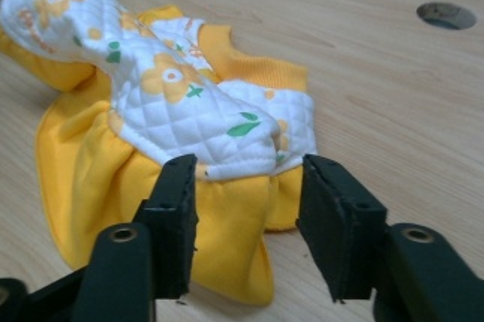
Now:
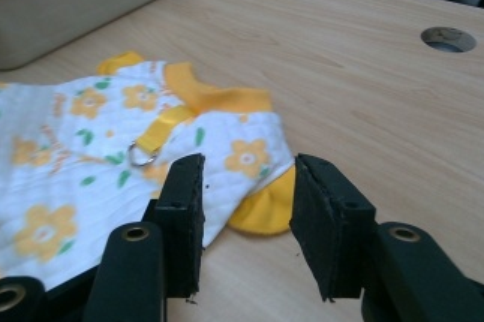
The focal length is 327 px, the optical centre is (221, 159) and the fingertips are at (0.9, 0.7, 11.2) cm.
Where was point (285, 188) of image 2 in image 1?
[294, 182]
